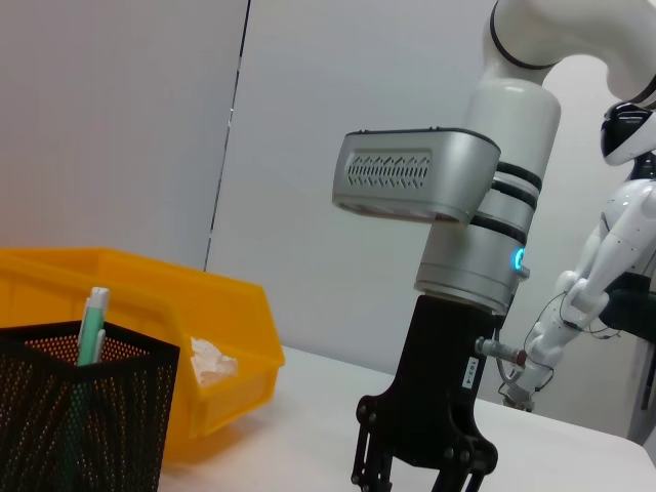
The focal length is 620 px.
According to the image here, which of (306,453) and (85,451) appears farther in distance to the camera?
(306,453)

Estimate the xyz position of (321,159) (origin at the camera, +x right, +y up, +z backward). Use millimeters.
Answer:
(0, 120, -840)

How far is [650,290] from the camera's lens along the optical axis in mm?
1886

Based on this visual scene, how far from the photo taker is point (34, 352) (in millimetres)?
307

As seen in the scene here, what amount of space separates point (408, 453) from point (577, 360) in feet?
6.87

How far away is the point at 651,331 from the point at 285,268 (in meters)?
1.48

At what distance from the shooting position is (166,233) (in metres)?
0.80

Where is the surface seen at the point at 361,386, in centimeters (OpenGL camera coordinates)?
(4.7, -16.3, -73.2)

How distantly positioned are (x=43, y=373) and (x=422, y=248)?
1.882 ft

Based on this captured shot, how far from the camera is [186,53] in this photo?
755 mm

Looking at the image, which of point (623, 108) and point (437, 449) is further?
point (623, 108)

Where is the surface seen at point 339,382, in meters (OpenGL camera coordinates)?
(0.022, -0.158, -0.735)

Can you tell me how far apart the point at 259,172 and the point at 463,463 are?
0.57 m

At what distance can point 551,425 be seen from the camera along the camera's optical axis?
2.359ft

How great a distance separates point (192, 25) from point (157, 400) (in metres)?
0.54

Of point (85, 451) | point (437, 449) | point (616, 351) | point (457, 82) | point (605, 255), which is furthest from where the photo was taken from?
point (616, 351)

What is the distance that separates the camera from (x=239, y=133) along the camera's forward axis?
2.853 ft

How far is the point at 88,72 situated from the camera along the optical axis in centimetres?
61.7

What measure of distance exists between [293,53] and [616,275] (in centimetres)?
137.8

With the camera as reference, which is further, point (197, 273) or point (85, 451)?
point (197, 273)

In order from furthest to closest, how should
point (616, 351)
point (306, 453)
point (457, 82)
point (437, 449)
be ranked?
point (616, 351) > point (457, 82) > point (306, 453) > point (437, 449)

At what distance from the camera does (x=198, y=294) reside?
0.57 metres

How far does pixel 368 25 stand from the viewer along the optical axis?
81.3 cm
